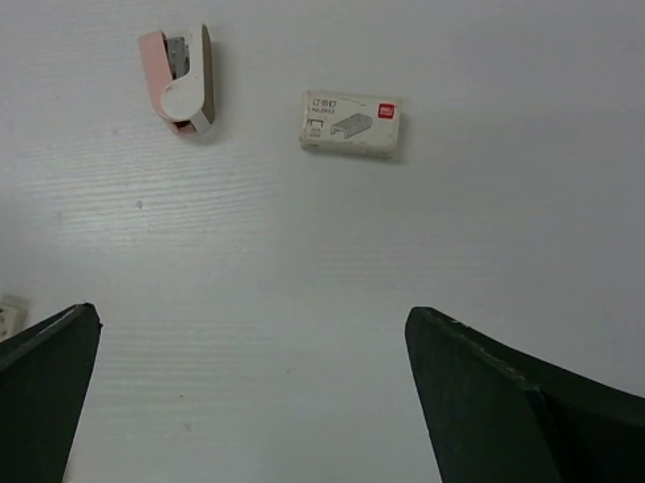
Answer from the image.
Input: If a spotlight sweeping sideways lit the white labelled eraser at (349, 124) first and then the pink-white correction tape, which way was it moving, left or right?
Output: Left.
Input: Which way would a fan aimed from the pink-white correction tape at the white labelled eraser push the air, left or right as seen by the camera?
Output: Right.
